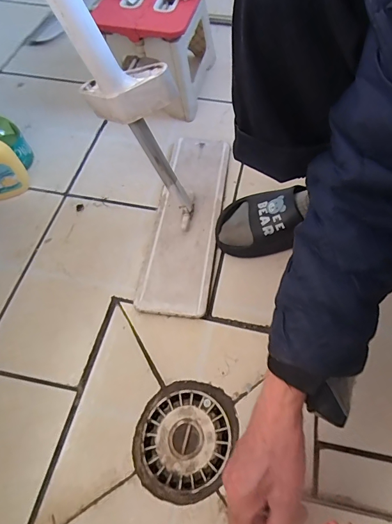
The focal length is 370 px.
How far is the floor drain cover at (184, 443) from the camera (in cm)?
47.7
